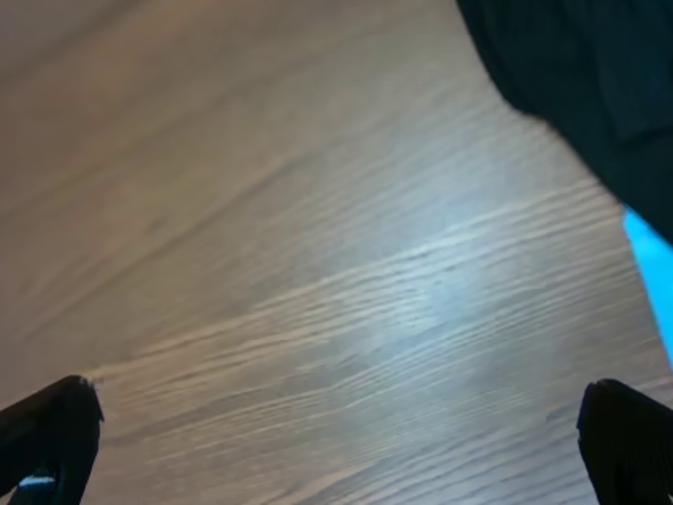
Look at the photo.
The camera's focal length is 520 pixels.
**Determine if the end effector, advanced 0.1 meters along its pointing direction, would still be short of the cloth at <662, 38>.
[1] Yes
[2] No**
1

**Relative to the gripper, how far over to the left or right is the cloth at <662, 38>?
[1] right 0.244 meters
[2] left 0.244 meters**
1

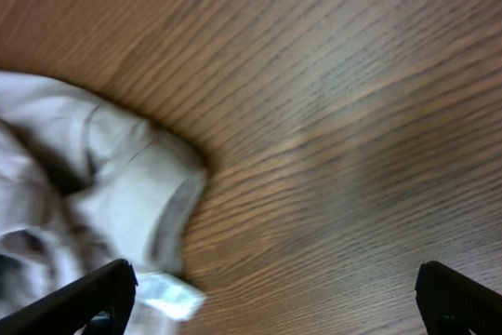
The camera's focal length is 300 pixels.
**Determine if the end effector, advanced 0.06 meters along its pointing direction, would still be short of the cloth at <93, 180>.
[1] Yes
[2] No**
1

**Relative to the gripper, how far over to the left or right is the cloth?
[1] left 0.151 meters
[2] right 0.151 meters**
1

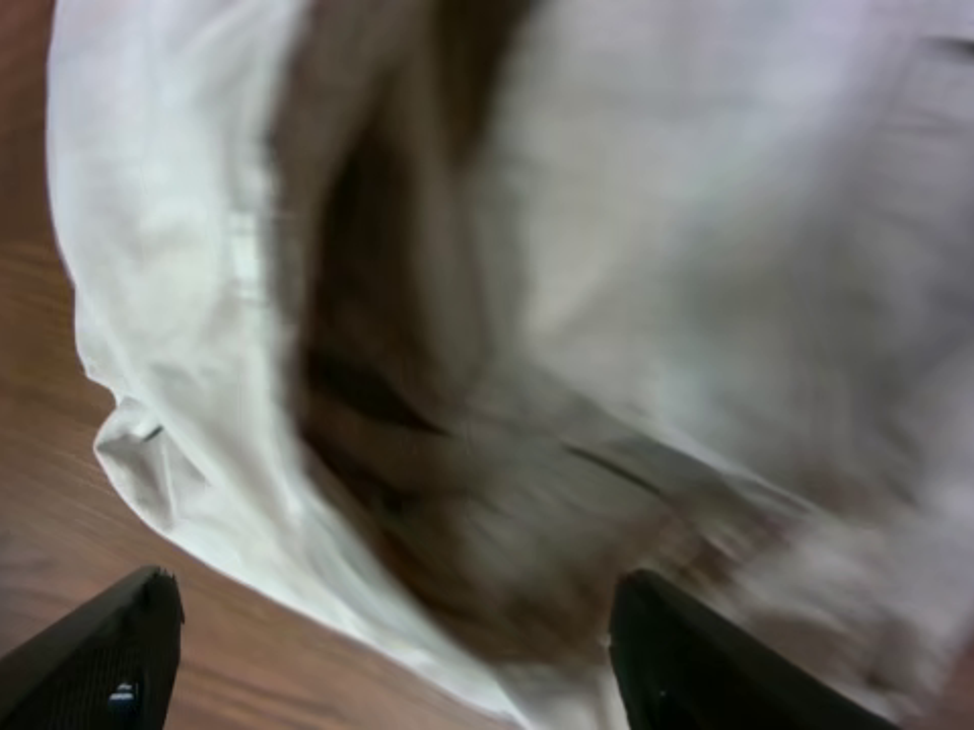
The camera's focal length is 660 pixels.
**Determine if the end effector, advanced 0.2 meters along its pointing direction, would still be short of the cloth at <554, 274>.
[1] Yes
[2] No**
2

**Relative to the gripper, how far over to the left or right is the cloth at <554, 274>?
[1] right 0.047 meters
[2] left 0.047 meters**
1

